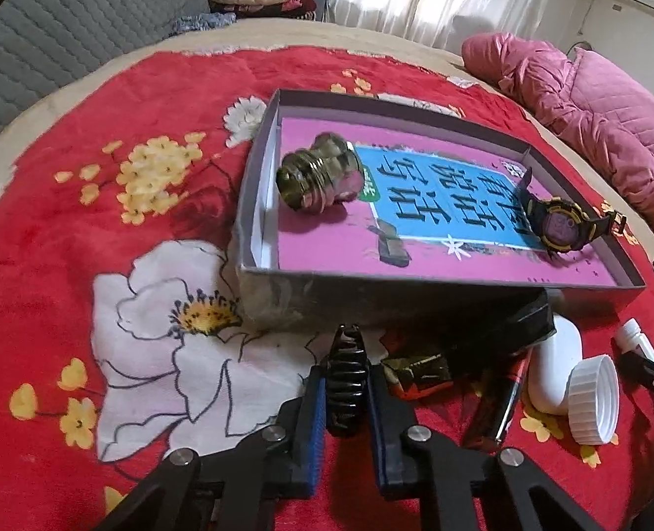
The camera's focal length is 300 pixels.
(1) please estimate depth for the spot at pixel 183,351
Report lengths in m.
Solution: Around 0.098 m.
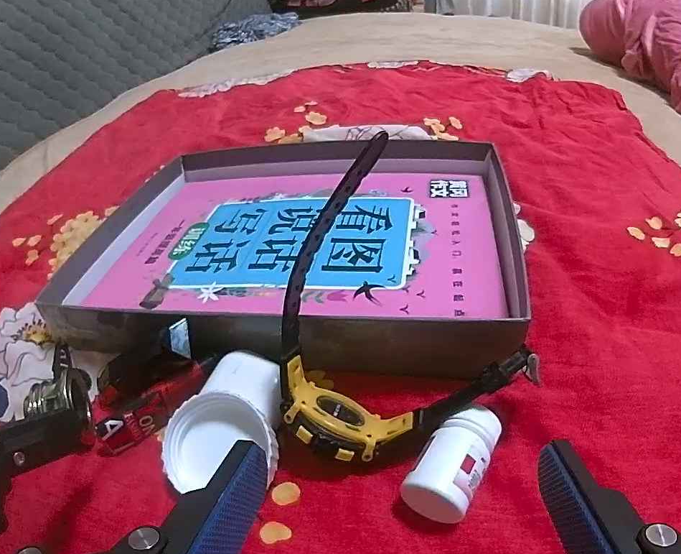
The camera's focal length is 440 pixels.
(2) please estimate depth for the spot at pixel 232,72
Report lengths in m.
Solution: Around 0.868 m.
